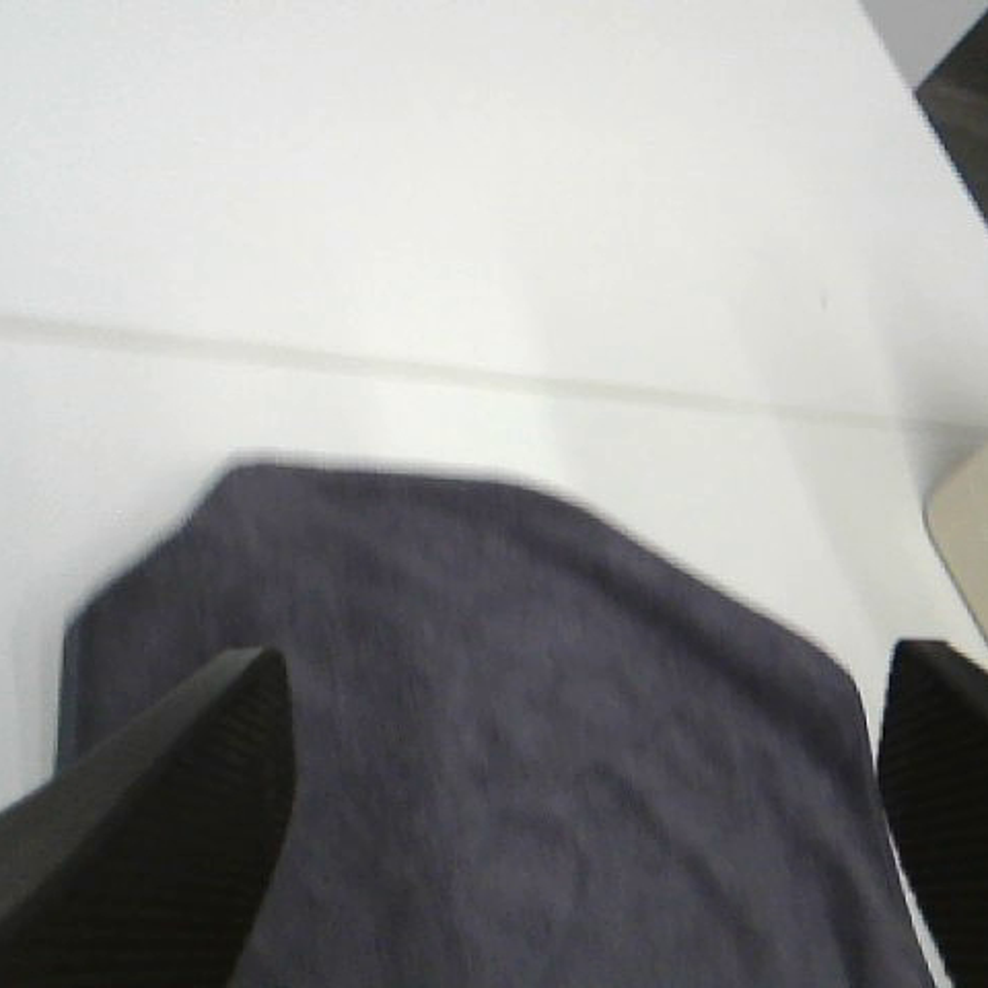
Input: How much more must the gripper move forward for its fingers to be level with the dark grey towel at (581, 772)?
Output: The axial distance from the jaws to the dark grey towel at (581, 772) is 9.0 inches.
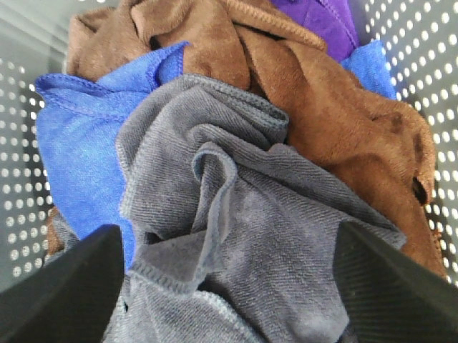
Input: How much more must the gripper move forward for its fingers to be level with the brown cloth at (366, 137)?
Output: The axial distance from the jaws to the brown cloth at (366, 137) is 2.8 inches.
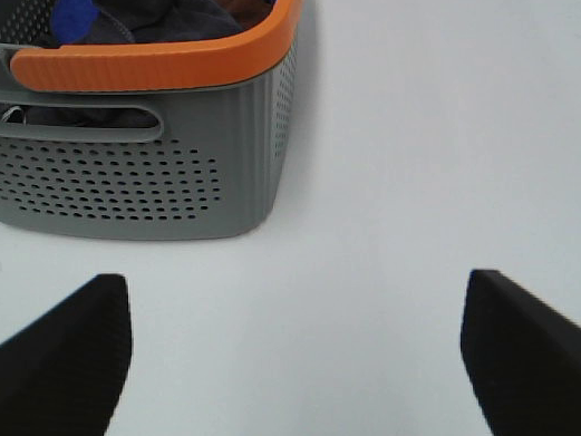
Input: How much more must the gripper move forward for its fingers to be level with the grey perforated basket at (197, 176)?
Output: The axial distance from the jaws to the grey perforated basket at (197, 176) is 9.5 inches.
